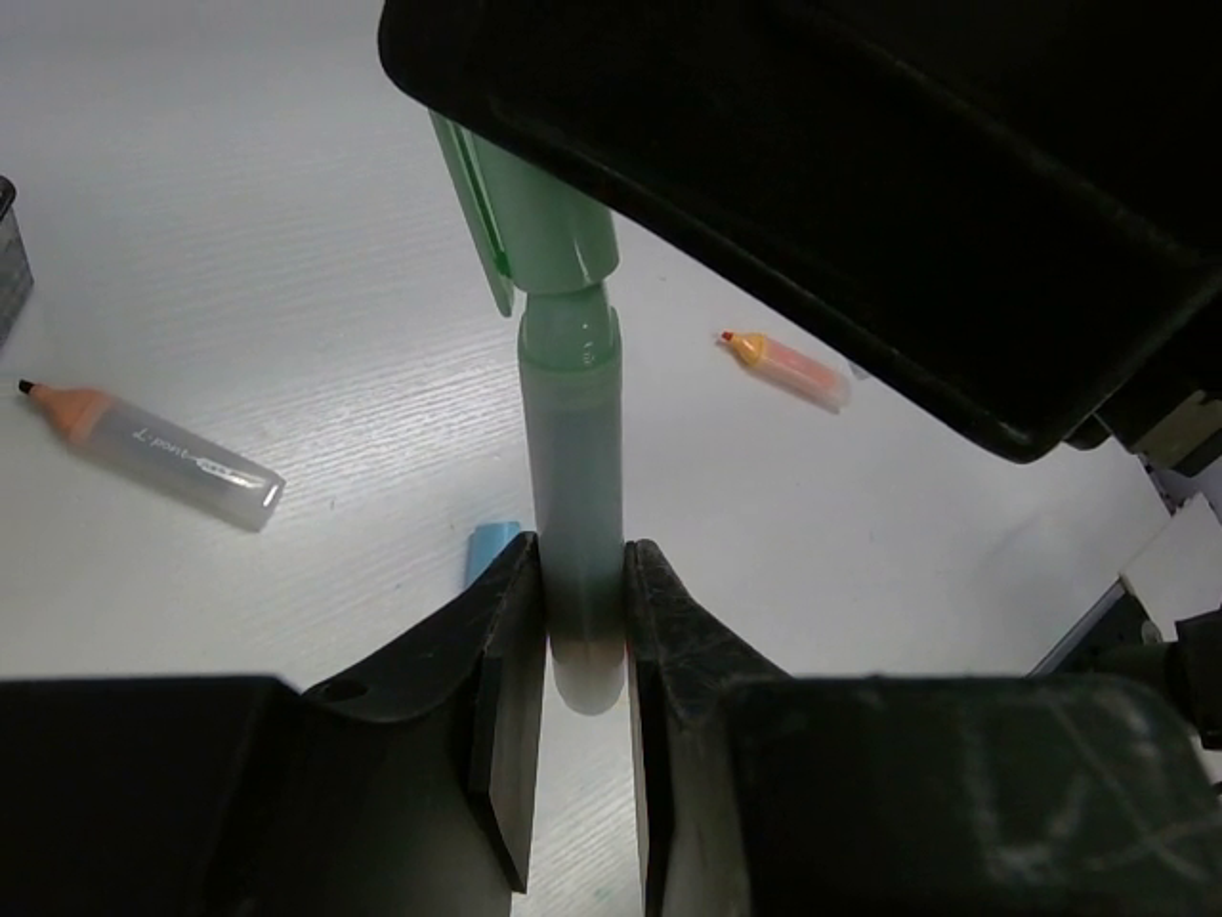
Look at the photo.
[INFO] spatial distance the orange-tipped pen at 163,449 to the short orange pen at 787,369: 35 centimeters
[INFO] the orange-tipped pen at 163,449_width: 3 centimeters
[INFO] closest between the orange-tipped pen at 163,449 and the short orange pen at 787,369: the orange-tipped pen
